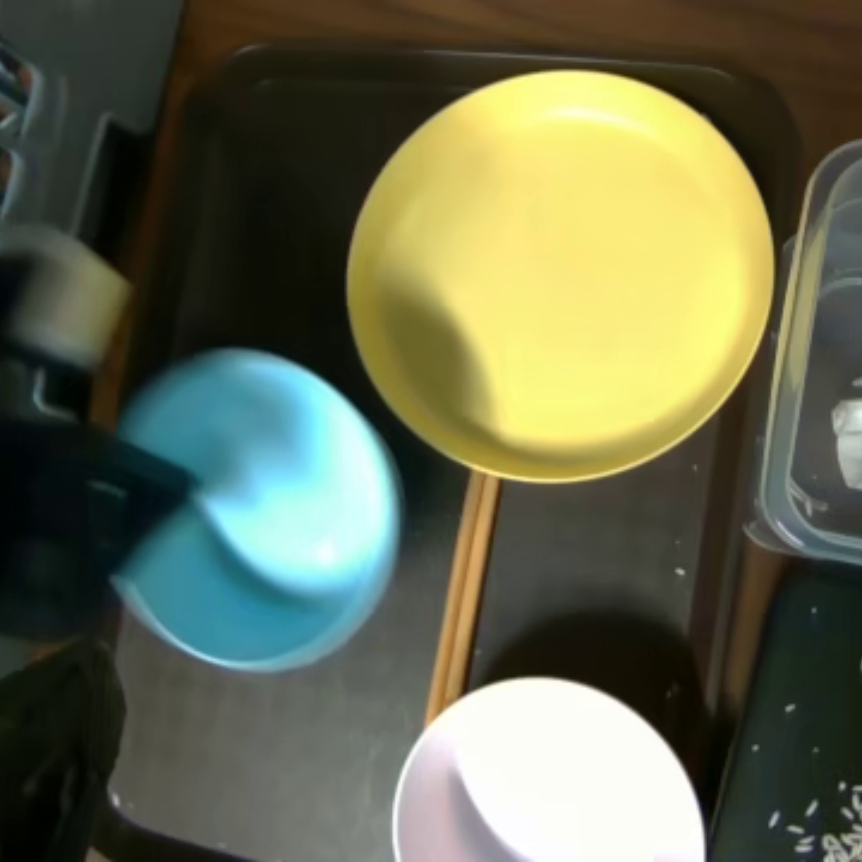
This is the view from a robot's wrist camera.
sideways offset of the white bowl at (539, 779) from fingertips - 1.9 cm right
the white bowl at (539, 779) offset above or below gripper aim (wrist camera) - 20.9 cm down
the light blue bowl at (252, 583) side-to-side offset relative to the gripper - 11.0 cm left
the plate at (561, 262) left or right of hand - right
the light blue bowl at (252, 583) forward distance from tips along the approach axis - 21.7 cm
